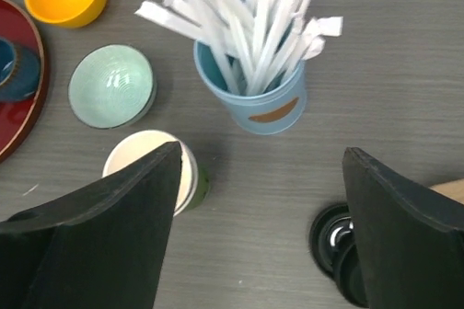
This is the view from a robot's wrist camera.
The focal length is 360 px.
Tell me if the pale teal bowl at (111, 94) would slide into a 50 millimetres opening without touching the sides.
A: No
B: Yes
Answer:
A
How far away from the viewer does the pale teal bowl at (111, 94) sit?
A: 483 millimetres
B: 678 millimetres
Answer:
A
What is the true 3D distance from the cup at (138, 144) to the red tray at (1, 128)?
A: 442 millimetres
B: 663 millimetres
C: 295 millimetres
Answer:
C
